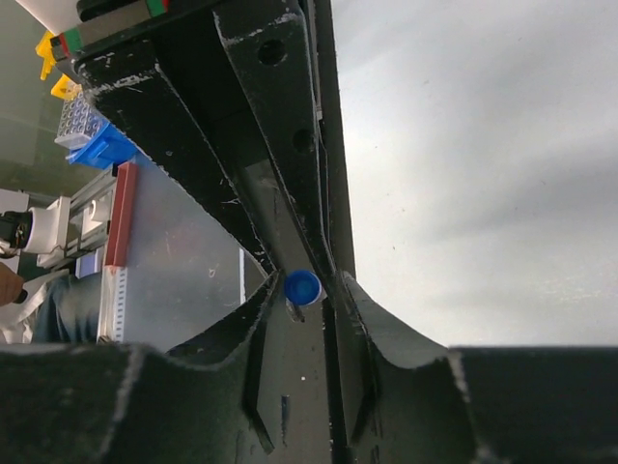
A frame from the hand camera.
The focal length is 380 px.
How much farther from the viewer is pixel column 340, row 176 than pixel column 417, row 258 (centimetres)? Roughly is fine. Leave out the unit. 7
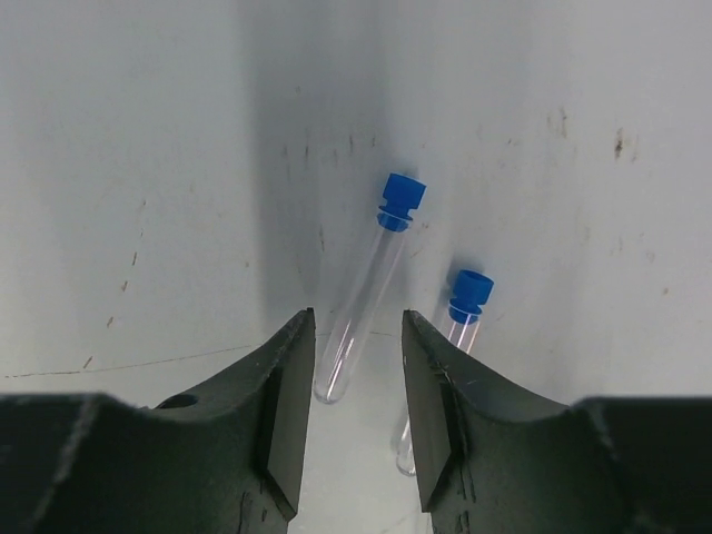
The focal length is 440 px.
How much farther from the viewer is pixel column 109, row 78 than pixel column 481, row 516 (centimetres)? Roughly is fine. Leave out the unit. 7
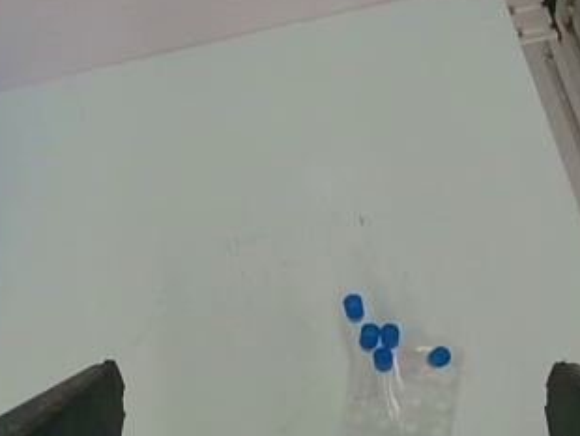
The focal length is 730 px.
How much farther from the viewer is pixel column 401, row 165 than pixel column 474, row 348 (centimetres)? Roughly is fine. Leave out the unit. 10
